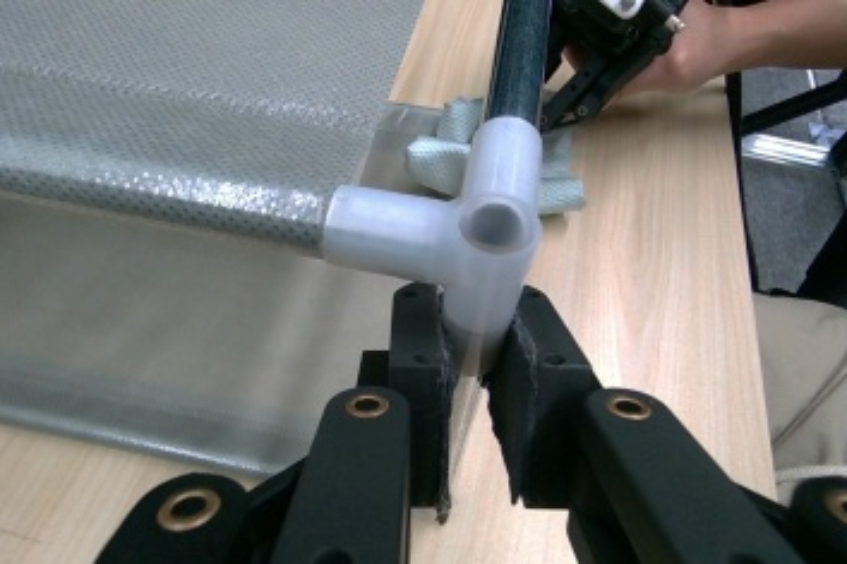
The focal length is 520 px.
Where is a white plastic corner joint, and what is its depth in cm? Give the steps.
Pixel: (457, 246)
Opposite edges: (411, 280), (535, 130)
Size in pixels = √((535 − 411)² + (280 − 130)²) = 195 px
Physical size ≈ 3.0 cm
Distance = focal length × physical size ÷ size in pixels = 520 × 3.0 ÷ 195 = 8.0 cm
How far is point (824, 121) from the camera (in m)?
1.327
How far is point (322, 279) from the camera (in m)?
0.299
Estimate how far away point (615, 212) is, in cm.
33.6
